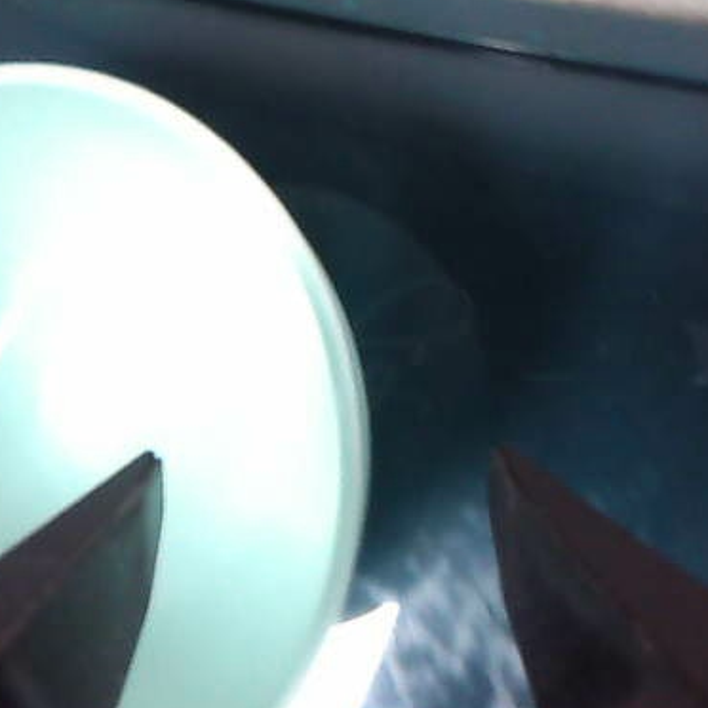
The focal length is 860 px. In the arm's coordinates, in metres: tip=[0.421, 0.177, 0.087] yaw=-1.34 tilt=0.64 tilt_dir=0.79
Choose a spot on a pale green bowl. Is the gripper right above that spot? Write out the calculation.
Pale green bowl: at (25, 282)
Spot straight below the gripper: (328, 477)
Offset right in the picture ≈ -0.082 m
Offset up in the picture ≈ 0.036 m
Picture right, in the arm's axes = (cos(yaw), sin(yaw)) = (cos(-1.34), sin(-1.34)) = (0.229, -0.973)
Picture up, in the arm's axes = (-sin(yaw), cos(yaw)) = (0.973, 0.229)
Move = offset right × picture right + offset up × picture up = -0.082 × (0.229, -0.973) + 0.036 × (0.973, 0.229) = (0.016, 0.088) m
Target = tip + move = (0.421, 0.177) + (0.016, 0.088) = (0.437, 0.265) m
Distance to move = √(0.016² + 0.088²) = 0.089 m
Lined up (within 0.02 m)? 0.089 ≥ 0.02, so no
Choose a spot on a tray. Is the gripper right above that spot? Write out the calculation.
Tray: at (613, 240)
Spot straight below the gripper: (328, 477)
Offset right in the picture ≈ 0.038 m
Offset up in the picture ≈ 0.041 m
Picture right, in the arm's axes = (cos(yaw), sin(yaw)) = (cos(-1.34), sin(-1.34)) = (0.229, -0.973)
Picture up, in the arm's axes = (-sin(yaw), cos(yaw)) = (0.973, 0.229)
Move = offset right × picture right + offset up × picture up = 0.038 × (0.229, -0.973) + 0.041 × (0.973, 0.229) = (0.049, -0.028) m
Target = tip + move = (0.421, 0.177) + (0.049, -0.028) = (0.470, 0.149) m
Distance to move = √(0.049² + (-0.028)²) = 0.056 m
Lined up (within 0.02 m)? 0.056 ≥ 0.02, so no
